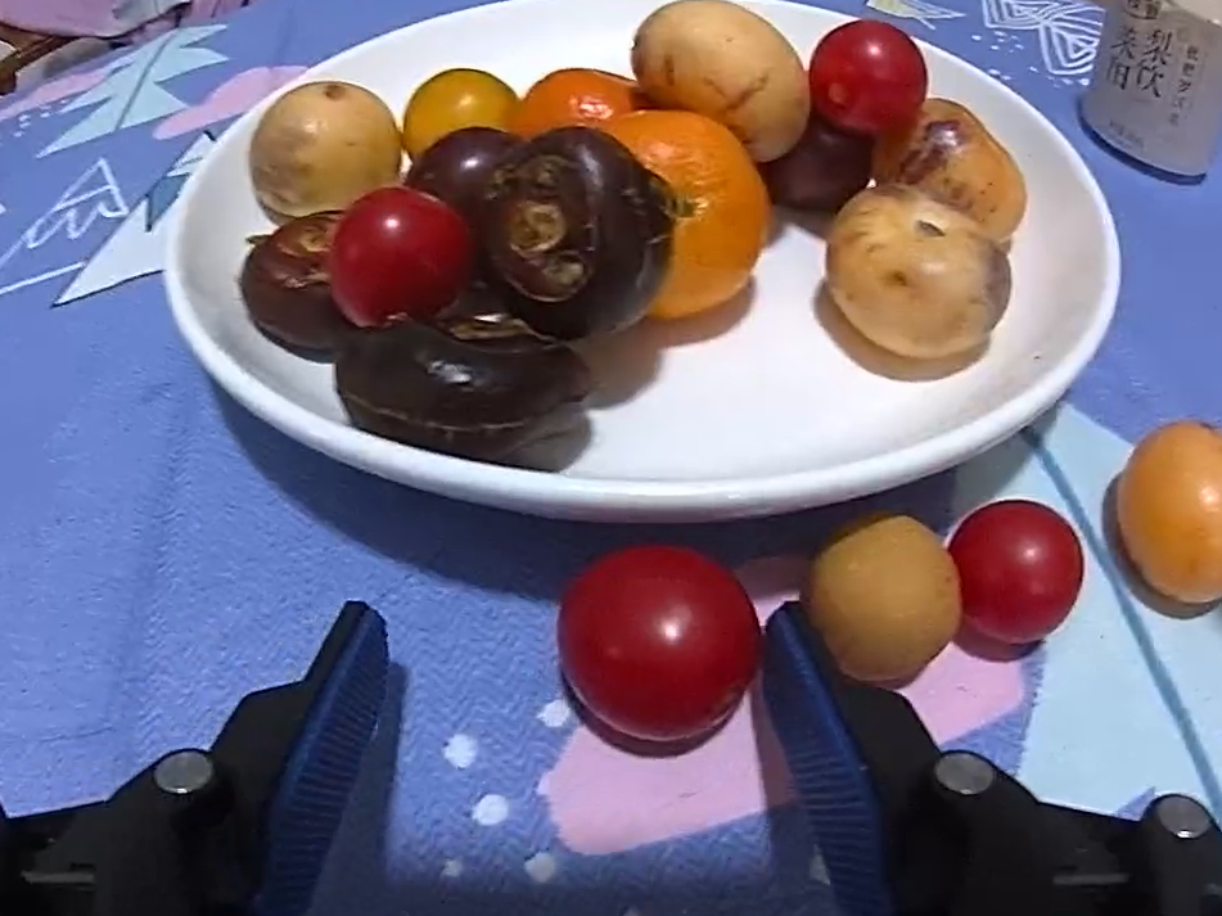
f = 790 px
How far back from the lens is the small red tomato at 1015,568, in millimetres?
roughly 120 mm
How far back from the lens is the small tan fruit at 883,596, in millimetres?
roughly 118 mm
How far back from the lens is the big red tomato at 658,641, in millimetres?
roughly 110 mm
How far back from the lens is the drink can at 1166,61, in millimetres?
roughly 215 mm
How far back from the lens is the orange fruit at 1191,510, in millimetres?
roughly 119 mm
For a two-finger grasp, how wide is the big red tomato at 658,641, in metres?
roughly 0.03 m
